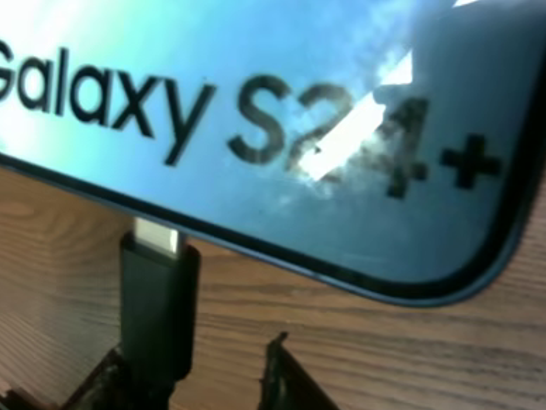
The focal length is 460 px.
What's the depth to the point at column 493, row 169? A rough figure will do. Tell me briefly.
4 cm.
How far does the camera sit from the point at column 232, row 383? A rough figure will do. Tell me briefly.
Looks like 29 cm.
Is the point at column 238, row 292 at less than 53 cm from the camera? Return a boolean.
true
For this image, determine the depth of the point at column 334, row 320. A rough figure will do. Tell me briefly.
Estimated at 25 cm.
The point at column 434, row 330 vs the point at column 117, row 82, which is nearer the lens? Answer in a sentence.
The point at column 117, row 82 is closer to the camera.
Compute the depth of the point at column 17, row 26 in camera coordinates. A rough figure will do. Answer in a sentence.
I'd say 6 cm.
